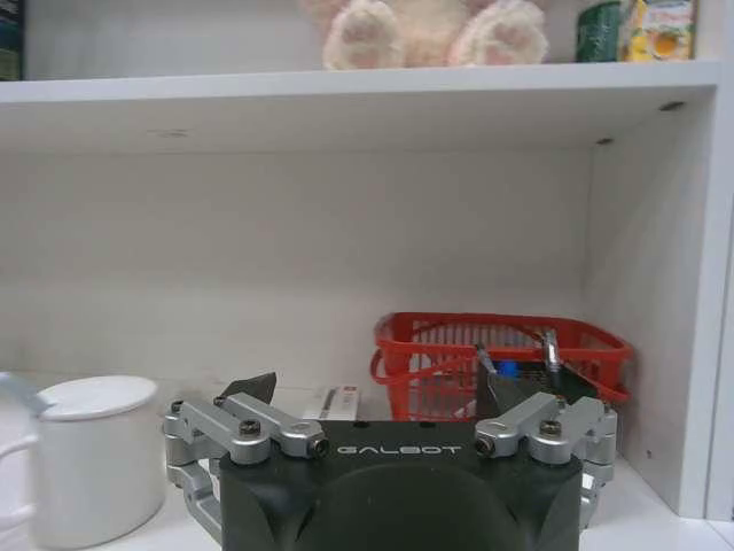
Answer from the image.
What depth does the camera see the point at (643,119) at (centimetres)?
40.8

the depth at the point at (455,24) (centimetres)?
42.0

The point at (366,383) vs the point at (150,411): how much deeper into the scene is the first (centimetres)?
27.5

